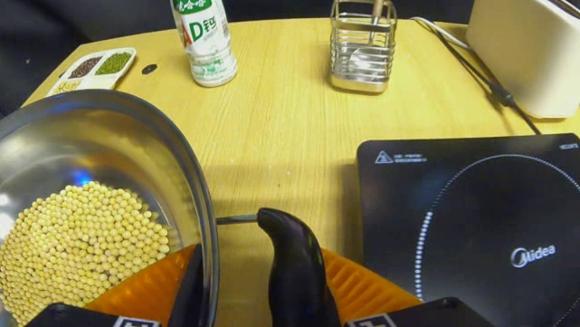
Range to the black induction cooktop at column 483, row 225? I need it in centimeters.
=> That's 18.1 cm.
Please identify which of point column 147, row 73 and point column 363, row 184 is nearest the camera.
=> Point column 363, row 184, I think.
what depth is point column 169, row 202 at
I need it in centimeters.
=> 17.8 cm.
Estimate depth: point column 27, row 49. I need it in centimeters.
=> I'd estimate 48.0 cm.
